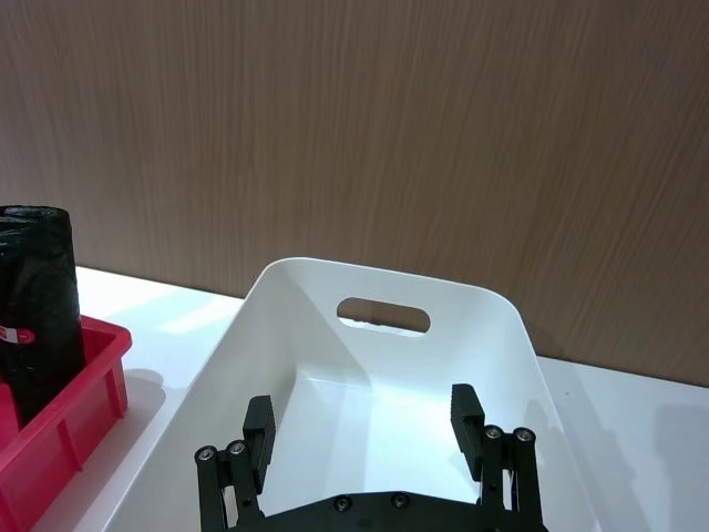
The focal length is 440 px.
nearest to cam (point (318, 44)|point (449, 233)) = point (318, 44)
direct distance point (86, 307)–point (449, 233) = 36.9 centimeters
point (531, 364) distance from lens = 28.1 centimeters
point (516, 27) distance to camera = 32.3 centimeters
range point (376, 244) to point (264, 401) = 29.0 centimeters
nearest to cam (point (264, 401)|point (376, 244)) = point (264, 401)
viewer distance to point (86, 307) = 44.0 centimeters
